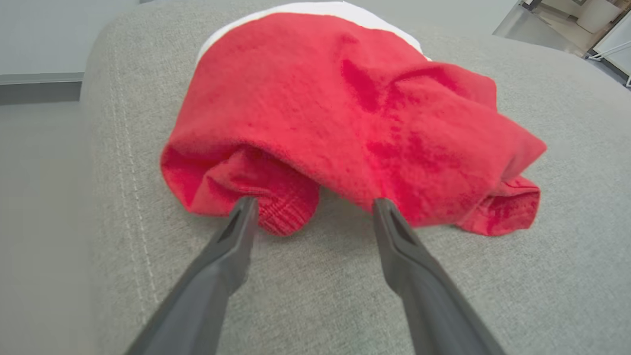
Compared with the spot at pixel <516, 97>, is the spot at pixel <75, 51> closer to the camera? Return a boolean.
False

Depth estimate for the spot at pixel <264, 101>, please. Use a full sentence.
The camera is separated from the spot at pixel <264, 101> by 0.115 metres.

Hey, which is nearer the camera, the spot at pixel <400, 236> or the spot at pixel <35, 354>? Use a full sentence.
The nearer to the camera, of the spot at pixel <400, 236> and the spot at pixel <35, 354>, is the spot at pixel <400, 236>.

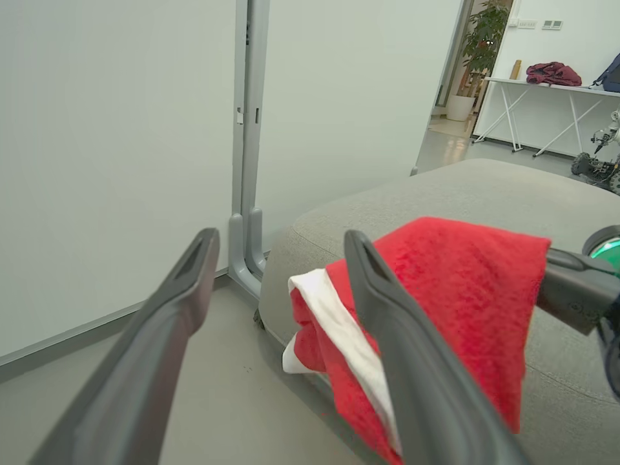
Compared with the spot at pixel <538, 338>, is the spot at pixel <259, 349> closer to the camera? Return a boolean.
False

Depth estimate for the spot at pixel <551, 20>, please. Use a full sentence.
The camera is separated from the spot at pixel <551, 20> by 3.300 metres.

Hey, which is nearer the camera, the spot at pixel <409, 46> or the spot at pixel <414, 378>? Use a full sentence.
The nearer to the camera, of the spot at pixel <409, 46> and the spot at pixel <414, 378>, is the spot at pixel <414, 378>.

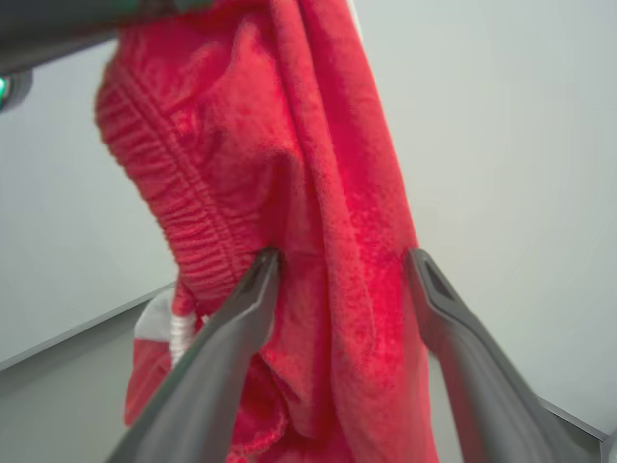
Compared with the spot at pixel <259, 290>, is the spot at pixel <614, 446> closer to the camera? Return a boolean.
False

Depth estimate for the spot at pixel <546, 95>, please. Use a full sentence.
The camera is separated from the spot at pixel <546, 95> by 0.446 metres.

